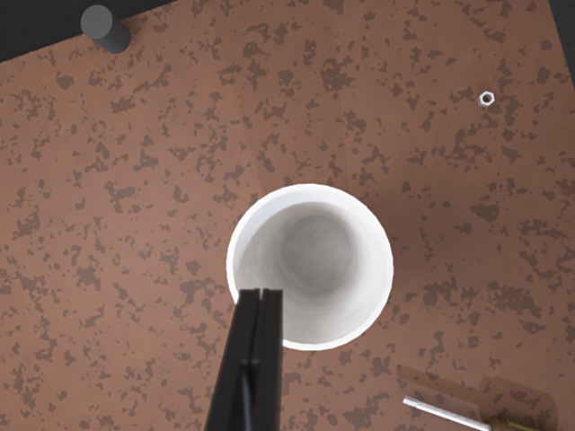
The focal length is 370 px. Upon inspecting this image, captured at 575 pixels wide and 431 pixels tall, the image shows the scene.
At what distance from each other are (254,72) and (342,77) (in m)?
0.07

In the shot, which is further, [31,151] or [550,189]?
[31,151]

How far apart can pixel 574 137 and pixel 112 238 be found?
37.7cm

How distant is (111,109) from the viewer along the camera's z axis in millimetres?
322

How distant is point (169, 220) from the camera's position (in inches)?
12.40

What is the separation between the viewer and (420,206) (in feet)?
0.95

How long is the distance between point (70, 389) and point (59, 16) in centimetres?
67.4

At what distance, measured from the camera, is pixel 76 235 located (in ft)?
1.07

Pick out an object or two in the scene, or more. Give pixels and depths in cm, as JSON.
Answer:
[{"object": "cap", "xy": [105, 29], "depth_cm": 29.3}, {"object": "screwdriver", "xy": [465, 420], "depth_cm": 27.2}, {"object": "cup", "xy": [314, 263], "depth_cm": 29.5}, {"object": "nut", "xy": [489, 96], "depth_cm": 28.1}]

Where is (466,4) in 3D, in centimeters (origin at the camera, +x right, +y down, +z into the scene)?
(13.9, -16.4, 28.5)

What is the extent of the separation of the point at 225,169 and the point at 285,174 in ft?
0.17

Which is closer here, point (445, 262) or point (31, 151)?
point (445, 262)

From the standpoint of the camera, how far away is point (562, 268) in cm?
27.6

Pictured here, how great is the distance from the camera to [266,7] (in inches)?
12.01

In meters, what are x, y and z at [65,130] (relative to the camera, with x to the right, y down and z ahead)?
(-0.197, -0.075, 0.327)

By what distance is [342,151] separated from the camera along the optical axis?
0.30m

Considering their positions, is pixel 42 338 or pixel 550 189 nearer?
pixel 550 189

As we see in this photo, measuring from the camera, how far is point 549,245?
10.93 inches
